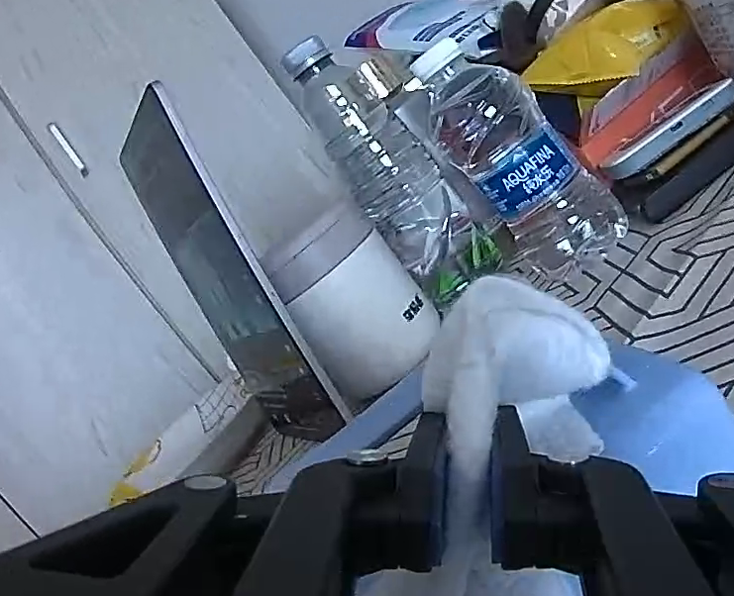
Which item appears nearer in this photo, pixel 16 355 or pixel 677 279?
pixel 677 279

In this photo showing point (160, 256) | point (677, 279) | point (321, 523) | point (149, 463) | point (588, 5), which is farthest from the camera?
point (160, 256)

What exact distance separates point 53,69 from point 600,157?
90.9 cm

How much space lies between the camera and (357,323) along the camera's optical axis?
1.558 ft

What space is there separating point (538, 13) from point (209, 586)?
1.584ft

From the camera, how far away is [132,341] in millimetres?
1064

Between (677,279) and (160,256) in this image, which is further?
(160,256)

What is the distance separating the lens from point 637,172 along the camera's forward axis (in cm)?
40.9

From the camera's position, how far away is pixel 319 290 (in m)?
0.468

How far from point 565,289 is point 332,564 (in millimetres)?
372

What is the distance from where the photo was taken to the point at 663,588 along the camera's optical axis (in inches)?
2.45

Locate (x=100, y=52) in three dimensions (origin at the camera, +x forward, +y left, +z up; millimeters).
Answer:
(1060, 427, 373)

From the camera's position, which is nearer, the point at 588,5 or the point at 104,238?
the point at 588,5

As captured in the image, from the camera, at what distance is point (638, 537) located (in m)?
0.074

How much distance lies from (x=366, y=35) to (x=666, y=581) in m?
0.680

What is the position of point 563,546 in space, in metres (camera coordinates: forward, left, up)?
(0.092, -0.025, -0.033)

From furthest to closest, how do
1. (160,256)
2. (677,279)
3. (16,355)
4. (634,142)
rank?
(160,256)
(16,355)
(634,142)
(677,279)

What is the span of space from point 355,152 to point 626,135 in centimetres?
18.0

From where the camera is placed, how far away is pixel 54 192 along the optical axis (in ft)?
3.364

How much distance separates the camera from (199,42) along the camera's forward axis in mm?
1126

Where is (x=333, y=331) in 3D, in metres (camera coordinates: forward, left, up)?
(0.473, 0.022, -0.021)

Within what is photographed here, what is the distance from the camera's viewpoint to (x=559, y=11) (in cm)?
47.5
